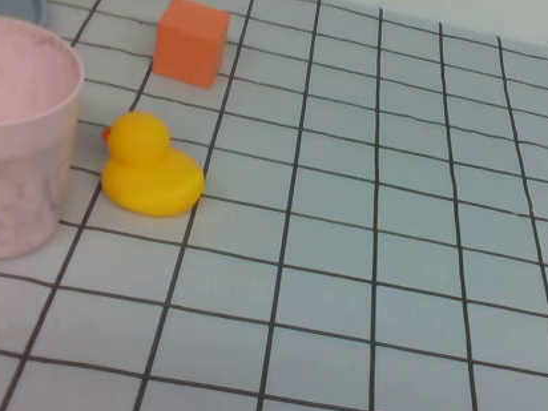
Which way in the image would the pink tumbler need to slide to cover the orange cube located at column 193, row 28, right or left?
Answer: Right.
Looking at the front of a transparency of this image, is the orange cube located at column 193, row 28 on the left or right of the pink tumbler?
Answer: Right.
